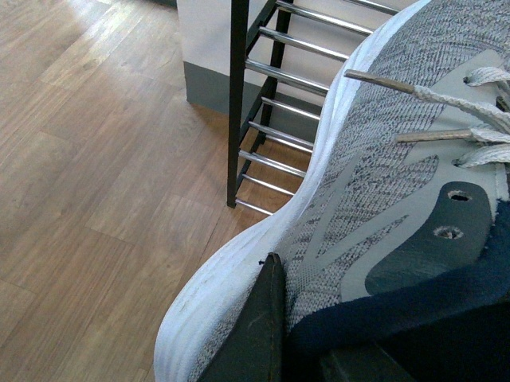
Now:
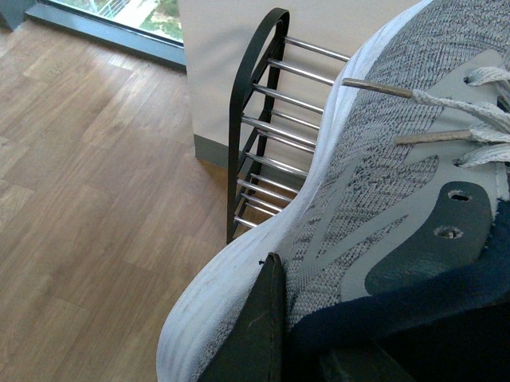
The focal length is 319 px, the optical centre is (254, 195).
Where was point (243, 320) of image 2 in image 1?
on the gripper
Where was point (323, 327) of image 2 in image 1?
on the gripper
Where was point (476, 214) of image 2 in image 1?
on the gripper
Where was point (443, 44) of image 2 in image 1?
moved
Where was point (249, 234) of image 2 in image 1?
moved
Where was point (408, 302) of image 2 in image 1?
on the gripper
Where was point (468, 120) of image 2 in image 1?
moved
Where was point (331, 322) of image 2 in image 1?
on the gripper
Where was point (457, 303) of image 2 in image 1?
on the gripper
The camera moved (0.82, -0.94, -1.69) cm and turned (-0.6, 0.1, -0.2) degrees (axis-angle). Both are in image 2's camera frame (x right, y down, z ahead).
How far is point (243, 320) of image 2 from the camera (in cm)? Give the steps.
In image 1: it moves with the camera, so can't triangulate
Depth by eye ≈ 6.9 cm
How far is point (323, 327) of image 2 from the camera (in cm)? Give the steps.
In image 1: it moves with the camera, so can't triangulate
Depth by eye ≈ 6.5 cm
